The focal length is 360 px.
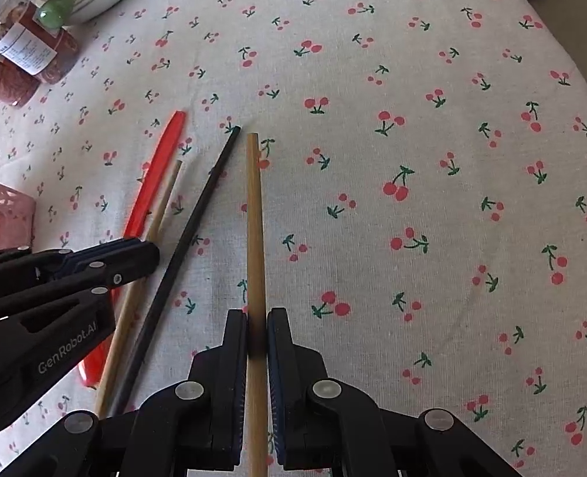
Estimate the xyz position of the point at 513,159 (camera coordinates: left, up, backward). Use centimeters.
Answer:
(-11.0, 3.7, -15.2)

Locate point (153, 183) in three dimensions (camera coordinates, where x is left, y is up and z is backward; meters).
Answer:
(0.085, 0.033, -0.208)

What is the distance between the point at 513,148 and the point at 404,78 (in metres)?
0.070

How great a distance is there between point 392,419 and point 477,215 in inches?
4.43

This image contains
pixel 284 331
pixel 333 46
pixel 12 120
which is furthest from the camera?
pixel 12 120

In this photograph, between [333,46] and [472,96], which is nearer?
[472,96]

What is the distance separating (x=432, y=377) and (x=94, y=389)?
0.194 metres

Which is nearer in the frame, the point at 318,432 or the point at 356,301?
the point at 318,432

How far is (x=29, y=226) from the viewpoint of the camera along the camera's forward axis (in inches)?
9.36

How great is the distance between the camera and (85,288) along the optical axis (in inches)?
5.20

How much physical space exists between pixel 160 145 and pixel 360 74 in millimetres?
130

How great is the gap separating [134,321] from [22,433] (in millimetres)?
167

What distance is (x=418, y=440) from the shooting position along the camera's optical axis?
2.63 inches

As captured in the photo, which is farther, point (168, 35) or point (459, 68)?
point (168, 35)

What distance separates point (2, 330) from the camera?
83 millimetres

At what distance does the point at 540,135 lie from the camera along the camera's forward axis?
0.150 meters

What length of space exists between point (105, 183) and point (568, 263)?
0.278 meters

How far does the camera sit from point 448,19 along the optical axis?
0.178 meters

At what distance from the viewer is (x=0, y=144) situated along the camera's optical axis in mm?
288

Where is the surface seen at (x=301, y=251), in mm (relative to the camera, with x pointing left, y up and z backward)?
(-4, -7, -174)

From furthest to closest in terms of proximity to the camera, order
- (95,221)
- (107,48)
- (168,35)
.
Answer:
(107,48), (168,35), (95,221)

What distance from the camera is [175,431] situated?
6.5cm

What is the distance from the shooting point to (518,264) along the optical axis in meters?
0.141
